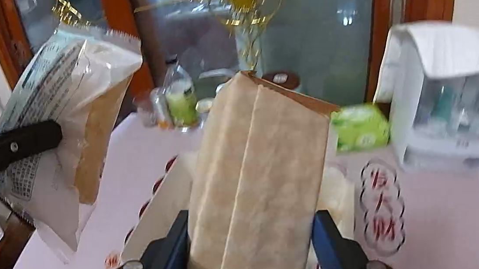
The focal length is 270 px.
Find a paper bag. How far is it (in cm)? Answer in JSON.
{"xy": [253, 208], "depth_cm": 10.3}
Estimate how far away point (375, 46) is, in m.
0.537
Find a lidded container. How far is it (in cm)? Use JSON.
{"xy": [458, 103], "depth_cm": 38.6}
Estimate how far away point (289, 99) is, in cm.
11.7
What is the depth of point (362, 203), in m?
0.462
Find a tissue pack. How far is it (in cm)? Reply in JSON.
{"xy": [360, 127], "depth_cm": 53.7}
